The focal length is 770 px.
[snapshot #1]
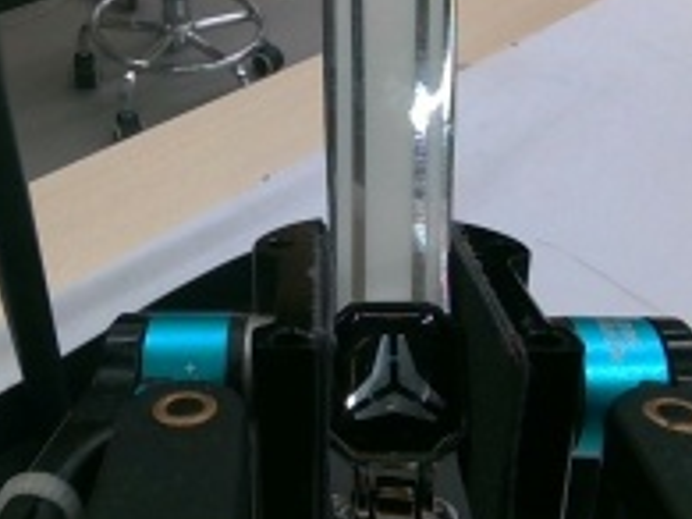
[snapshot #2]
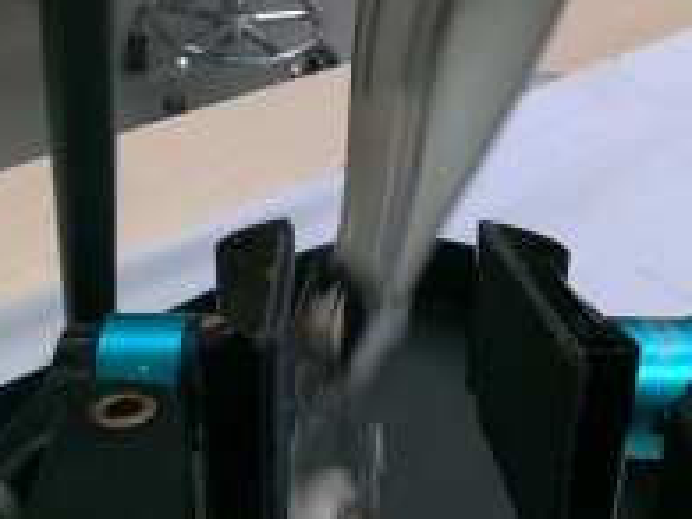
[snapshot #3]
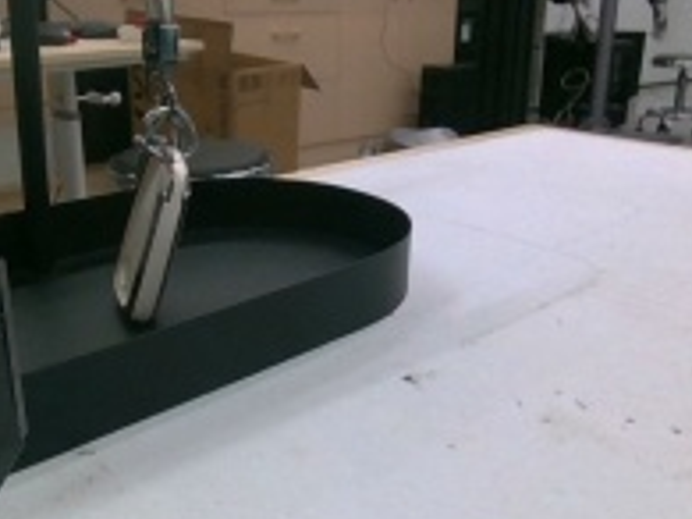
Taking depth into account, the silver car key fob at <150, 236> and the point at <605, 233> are 27.1 centimetres apart.
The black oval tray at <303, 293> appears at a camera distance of 29.0 centimetres.
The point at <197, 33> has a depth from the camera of 225.3 centimetres.
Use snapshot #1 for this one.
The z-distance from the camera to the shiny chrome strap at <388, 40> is 9.2 centimetres.
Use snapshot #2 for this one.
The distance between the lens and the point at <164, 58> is 147.7 centimetres.
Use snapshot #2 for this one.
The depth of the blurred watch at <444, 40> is 9.0 centimetres.
